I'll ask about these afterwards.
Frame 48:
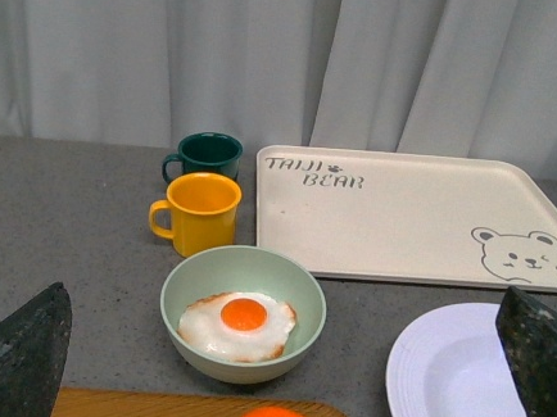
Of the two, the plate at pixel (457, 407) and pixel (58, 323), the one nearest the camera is pixel (58, 323).
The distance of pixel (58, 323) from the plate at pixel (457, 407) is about 39.7 centimetres.
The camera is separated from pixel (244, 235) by 58.9 centimetres.
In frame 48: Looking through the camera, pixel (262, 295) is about 47.4 centimetres away.
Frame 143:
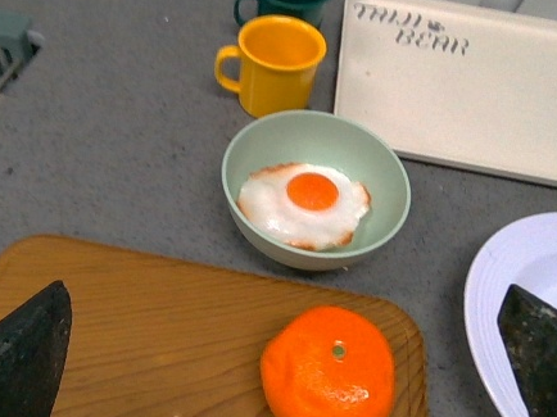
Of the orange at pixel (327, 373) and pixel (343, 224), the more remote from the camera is pixel (343, 224).
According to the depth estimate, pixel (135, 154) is 43.5 centimetres from the camera.
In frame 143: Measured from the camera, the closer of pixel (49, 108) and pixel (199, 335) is pixel (199, 335).
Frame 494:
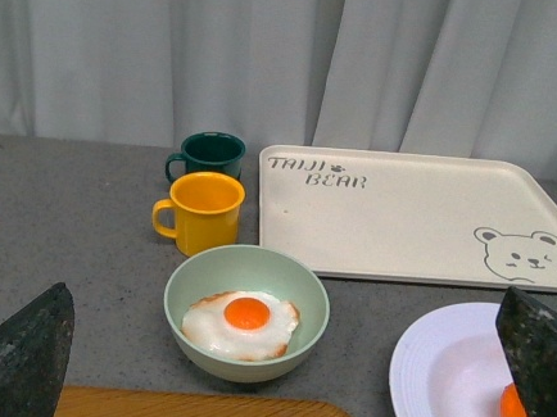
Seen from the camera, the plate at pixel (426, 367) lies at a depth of 41.8 centimetres.
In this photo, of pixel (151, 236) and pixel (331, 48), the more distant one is pixel (331, 48).
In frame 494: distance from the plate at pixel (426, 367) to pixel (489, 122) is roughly 44.0 centimetres
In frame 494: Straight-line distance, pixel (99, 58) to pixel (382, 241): 44.0 centimetres.
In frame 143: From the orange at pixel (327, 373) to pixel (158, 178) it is 22.6 centimetres.
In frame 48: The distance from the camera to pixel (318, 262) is 55.5 centimetres.
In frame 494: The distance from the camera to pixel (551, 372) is 8.8 centimetres.
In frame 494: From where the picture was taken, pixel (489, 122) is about 73.7 centimetres away.
